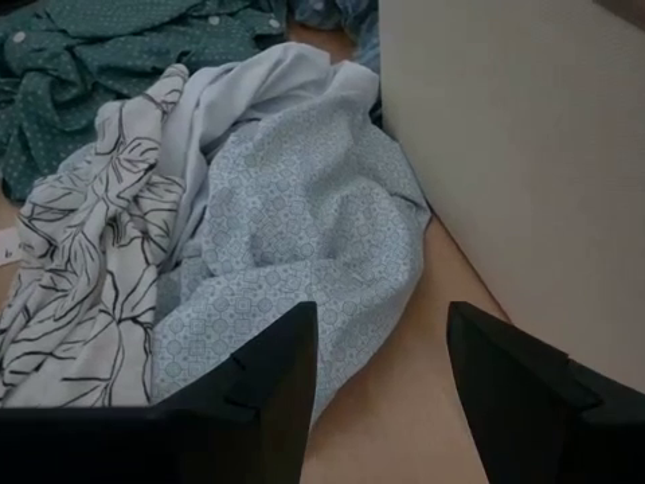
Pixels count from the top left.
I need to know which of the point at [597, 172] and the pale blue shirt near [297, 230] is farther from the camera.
the pale blue shirt near [297, 230]
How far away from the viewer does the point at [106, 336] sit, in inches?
roughly 8.6 in
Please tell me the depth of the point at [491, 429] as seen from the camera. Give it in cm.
roughly 8.0 cm
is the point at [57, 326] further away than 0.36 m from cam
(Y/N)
N
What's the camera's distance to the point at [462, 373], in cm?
roughly 9.2 cm
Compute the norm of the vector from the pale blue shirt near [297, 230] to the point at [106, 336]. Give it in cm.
roughly 10.9 cm
